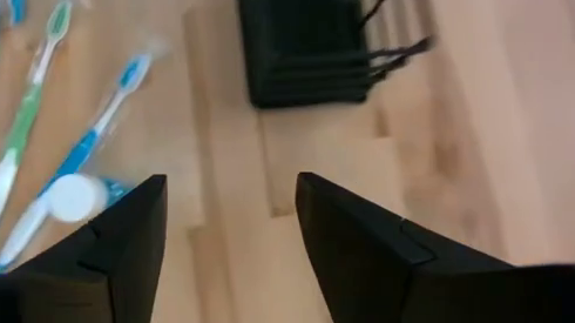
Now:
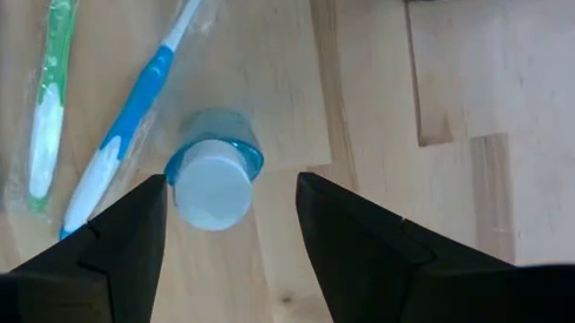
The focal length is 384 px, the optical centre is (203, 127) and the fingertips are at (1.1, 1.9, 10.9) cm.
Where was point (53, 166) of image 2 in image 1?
[0, 211]
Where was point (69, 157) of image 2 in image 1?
[13, 207]
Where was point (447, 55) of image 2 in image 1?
[287, 149]
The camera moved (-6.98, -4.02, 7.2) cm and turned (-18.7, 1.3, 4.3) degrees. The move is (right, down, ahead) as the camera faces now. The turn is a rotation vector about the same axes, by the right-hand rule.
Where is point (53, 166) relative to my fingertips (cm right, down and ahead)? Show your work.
Same point in image 1: (0, 211)
Lens distortion: small
Without the rotation = (0, 211) rotated by (18.7, -1.3, -4.3) degrees = (-4, 100)
Parallax in y = 100 - 166 = -66 px
Pixels from centre = 100 - 127 = -27 px
Depth = (focal length * move down - pixels from centre * move ahead) / parallax = (384 * (-4.02) - (-27) * 7.2) / (-66) = (-1543.68 - (-194.4)) / (-66) = -1349.28 / (-66) = 20.4 cm
Right of the camera = (x - centre x) * depth / focal length = (53 - 203) * 20.4 / 384 = -8.0 cm
Down from the camera = (y - centre y) * depth / focal length = (166 - 127) * 20.4 / 384 = 2.1 cm
From the fingertips = (right, down, depth) - fingertips = (-8.0, 2.1, 20.4) - (1.1, 1.9, 10.9) = (-9.1, 0.2, 9.5) cm
Between the fingers? no
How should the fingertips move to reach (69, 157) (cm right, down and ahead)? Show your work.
Same point in image 1: (13, 207)
Lens distortion: small
Without the rotation = (13, 207) rotated by (18.7, -1.3, -4.3) degrees = (8, 95)
Parallax in y = 95 - 157 = -62 px
Pixels from centre = 95 - 127 = -32 px
Depth = (focal length * move down - pixels from centre * move ahead) / parallax = (384 * (-4.02) - (-32) * 7.2) / (-62) = (-1543.68 - (-230.4)) / (-62) = -1313.28 / (-62) = 21.2 cm
Right of the camera = (x - centre x) * depth / focal length = (69 - 203) * 21.2 / 384 = -7.4 cm
Down from the camera = (y - centre y) * depth / focal length = (157 - 127) * 21.2 / 384 = 1.7 cm
From the fingertips = (right, down, depth) - fingertips = (-7.4, 1.7, 21.2) - (1.1, 1.9, 10.9) = (-8.5, -0.2, 10.3) cm
Between the fingers? no
